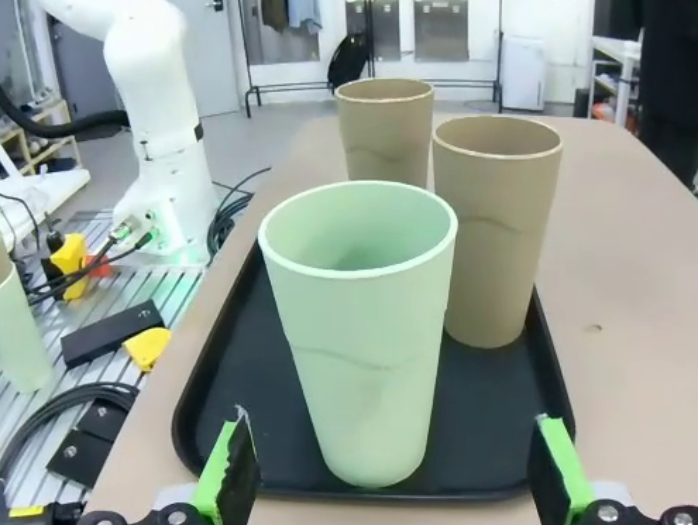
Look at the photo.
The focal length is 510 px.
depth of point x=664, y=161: 1.97 metres
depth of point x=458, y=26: 3.69 metres
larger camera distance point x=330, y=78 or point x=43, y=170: Point x=330, y=78
